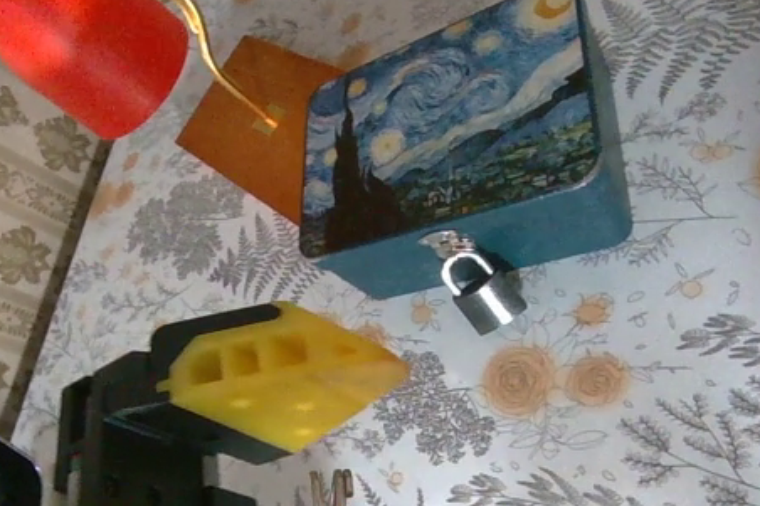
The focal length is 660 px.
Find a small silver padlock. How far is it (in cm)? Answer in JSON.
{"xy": [488, 300], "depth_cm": 36.4}
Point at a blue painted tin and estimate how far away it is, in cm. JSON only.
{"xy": [476, 131], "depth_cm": 34.2}
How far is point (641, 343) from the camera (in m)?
0.33
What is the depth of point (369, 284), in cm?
41.3
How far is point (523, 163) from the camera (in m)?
0.32
